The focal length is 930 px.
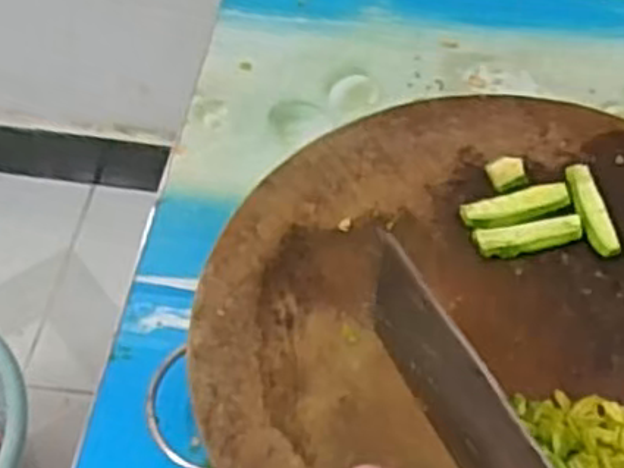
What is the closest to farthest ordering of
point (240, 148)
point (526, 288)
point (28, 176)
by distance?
point (526, 288) < point (240, 148) < point (28, 176)

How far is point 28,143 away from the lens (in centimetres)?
123.6

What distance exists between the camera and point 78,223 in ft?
3.992

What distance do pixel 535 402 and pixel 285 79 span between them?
0.321 metres

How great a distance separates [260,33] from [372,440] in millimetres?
360

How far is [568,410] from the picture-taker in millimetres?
465

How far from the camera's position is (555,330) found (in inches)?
19.64

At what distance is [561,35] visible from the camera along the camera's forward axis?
699 mm

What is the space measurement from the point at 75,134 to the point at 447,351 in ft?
2.903

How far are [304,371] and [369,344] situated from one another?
0.037 meters

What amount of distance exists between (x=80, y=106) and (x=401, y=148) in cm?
66.7

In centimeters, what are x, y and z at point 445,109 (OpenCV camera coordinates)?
(8.6, -8.0, 59.7)

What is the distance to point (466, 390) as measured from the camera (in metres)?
0.393

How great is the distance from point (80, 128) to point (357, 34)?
0.569 metres

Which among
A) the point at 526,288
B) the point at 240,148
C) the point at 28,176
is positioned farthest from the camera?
the point at 28,176

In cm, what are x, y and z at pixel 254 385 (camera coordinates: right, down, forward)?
(-2.9, 7.9, 48.7)

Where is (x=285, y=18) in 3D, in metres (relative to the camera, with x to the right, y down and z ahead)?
(-0.018, -0.161, 0.719)

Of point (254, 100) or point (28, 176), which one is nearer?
point (254, 100)

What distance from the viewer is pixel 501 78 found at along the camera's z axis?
67.5 centimetres

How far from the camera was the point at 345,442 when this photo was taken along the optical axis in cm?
46.4

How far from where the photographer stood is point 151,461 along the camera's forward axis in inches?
20.34

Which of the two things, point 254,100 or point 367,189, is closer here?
point 367,189

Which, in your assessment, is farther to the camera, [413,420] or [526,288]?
[526,288]
